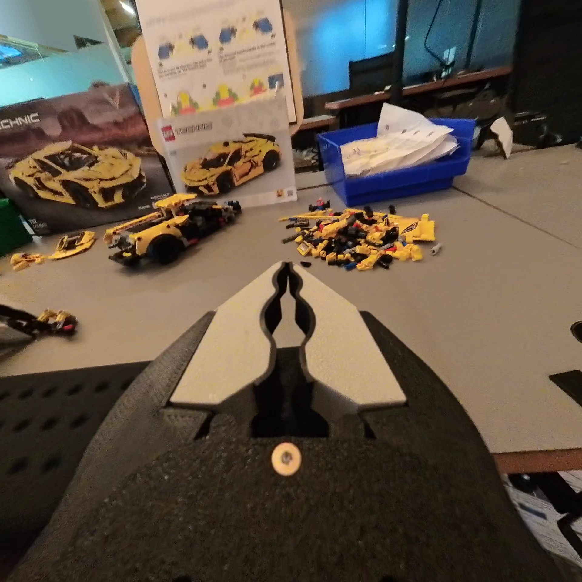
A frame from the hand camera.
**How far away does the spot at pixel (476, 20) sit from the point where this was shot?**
2.64 metres

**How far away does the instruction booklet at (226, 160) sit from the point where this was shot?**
0.52 metres

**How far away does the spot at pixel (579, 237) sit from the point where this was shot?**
0.26 metres

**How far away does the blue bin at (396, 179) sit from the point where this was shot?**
0.41 metres

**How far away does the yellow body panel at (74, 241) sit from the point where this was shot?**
0.53 metres

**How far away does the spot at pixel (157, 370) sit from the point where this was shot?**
0.07 metres

